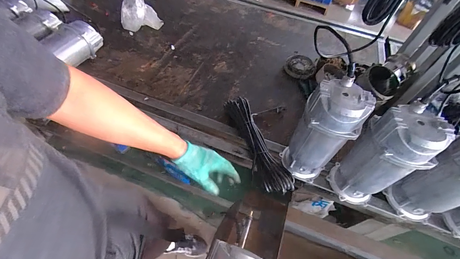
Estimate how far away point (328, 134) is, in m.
0.538
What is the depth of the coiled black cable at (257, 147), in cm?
71.6
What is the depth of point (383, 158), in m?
0.504
